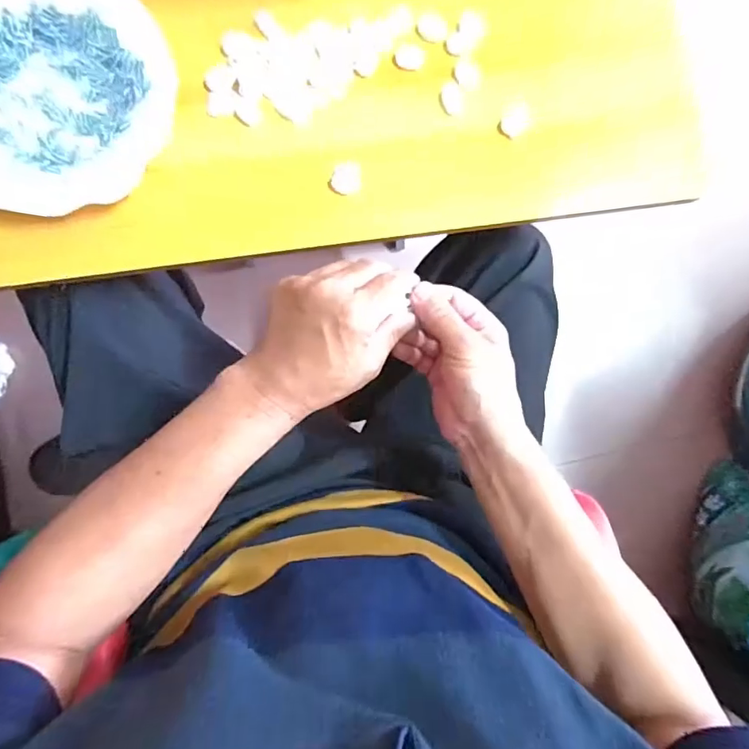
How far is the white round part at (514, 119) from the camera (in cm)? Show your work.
Edge pixels: (499, 133), (527, 106)
Actual size: about 3.2 cm
Apparent size = sqrt((527 - 499)^2 + (133 - 106)^2) = 39 px
Focal length: about 510 px
Distance = focal length * actual size / apparent size = 510 * 3.2 / 39 = 41.8 cm
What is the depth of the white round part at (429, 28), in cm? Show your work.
Edge pixels: (415, 28), (447, 28)
Actual size: about 2.7 cm
Apparent size = 447 - 415 = 32 px
Distance = focal length * actual size / apparent size = 510 * 2.7 / 32 = 43.0 cm
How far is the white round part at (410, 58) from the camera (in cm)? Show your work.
Edge pixels: (392, 58), (425, 58)
Actual size: about 2.7 cm
Apparent size = 425 - 392 = 33 px
Distance = focal length * actual size / apparent size = 510 * 2.7 / 33 = 41.7 cm
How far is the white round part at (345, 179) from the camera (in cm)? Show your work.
Edge pixels: (345, 162), (345, 196)
Actual size: about 2.7 cm
Apparent size = 196 - 162 = 34 px
Distance = focal length * actual size / apparent size = 510 * 2.7 / 34 = 40.5 cm
